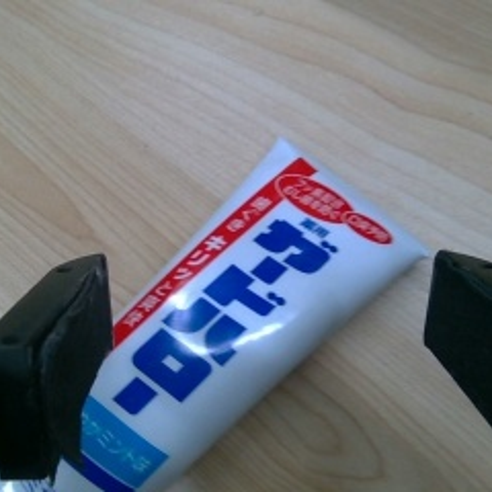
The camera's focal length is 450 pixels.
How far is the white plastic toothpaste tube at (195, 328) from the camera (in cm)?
13.2
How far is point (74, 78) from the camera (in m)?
0.179
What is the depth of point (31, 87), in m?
0.179
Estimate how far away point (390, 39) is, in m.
0.173
